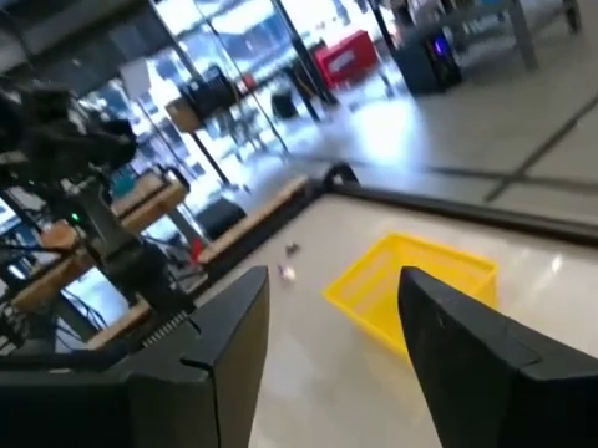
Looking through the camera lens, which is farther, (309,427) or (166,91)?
(166,91)

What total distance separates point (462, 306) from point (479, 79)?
10.954ft

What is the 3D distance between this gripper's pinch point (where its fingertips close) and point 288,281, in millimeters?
407

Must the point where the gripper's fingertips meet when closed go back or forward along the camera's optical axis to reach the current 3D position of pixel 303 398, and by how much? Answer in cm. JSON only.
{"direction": "forward", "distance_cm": 24.6}

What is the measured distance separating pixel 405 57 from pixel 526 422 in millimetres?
3509

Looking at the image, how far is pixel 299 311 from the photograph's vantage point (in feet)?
1.483

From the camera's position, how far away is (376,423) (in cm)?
30.7

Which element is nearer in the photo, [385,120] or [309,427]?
[309,427]

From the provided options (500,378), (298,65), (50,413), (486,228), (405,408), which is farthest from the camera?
(298,65)

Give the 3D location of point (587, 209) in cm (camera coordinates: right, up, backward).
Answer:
(104.1, 5.2, -143.5)

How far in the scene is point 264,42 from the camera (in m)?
3.121

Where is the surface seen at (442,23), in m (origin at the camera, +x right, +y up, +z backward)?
(1.086, 1.519, -3.018)

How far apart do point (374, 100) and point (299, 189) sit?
10.225ft

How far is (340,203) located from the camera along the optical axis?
2.062 feet

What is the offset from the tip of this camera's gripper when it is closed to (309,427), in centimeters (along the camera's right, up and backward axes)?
(-0.4, -14.7, -22.0)

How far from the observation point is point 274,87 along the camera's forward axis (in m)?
3.225

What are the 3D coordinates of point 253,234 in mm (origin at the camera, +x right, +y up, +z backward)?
(-74, -17, -670)

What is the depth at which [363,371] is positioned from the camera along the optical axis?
35.1cm

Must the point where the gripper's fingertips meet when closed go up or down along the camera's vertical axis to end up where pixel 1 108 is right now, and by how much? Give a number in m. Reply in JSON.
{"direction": "up", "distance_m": 0.141}

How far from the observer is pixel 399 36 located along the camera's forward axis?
3213 millimetres

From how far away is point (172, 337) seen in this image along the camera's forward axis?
0.069m

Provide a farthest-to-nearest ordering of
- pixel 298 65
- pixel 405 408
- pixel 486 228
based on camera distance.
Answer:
pixel 298 65 > pixel 486 228 > pixel 405 408

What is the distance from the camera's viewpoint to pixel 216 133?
3051 millimetres

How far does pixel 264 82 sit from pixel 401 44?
1.109 m

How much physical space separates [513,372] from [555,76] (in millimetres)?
2970

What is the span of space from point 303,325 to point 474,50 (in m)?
3.787

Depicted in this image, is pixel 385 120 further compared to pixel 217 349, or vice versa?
pixel 385 120
